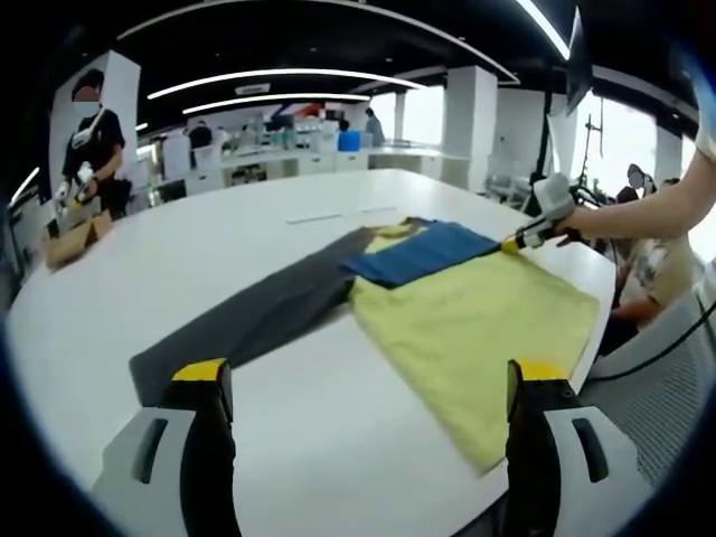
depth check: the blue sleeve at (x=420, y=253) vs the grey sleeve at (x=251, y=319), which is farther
The blue sleeve
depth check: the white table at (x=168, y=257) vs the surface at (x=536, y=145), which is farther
The surface at (x=536, y=145)
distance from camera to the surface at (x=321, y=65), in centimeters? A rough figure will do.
382 centimeters
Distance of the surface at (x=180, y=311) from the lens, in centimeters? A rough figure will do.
25 centimeters
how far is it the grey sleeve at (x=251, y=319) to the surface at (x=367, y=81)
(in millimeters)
6989 millimeters
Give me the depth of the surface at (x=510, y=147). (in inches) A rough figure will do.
148 inches
